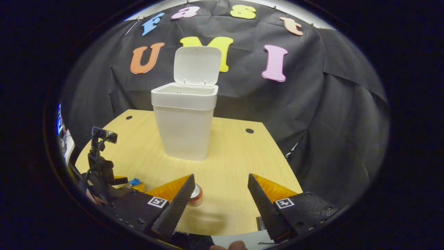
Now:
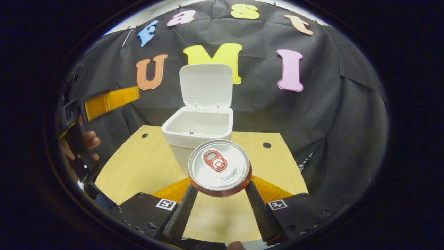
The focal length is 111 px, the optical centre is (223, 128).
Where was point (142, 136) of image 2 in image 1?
[126, 118]
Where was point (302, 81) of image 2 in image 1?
[285, 73]
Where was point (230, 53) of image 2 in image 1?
[221, 44]
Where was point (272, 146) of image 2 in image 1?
[255, 132]
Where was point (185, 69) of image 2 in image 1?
[181, 50]
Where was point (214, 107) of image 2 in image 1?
[201, 83]
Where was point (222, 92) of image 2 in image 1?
[210, 71]
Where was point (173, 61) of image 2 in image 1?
[168, 49]
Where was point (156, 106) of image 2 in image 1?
[145, 90]
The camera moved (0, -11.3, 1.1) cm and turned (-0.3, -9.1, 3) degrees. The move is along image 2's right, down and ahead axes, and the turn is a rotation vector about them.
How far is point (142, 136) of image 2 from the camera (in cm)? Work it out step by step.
In image 1: (126, 118)
Lens distortion: too large to triangulate
Estimated depth ≈ 65.6 cm
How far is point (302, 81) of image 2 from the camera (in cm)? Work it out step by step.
In image 1: (285, 73)
Lens distortion: too large to triangulate
Estimated depth ≈ 46.0 cm
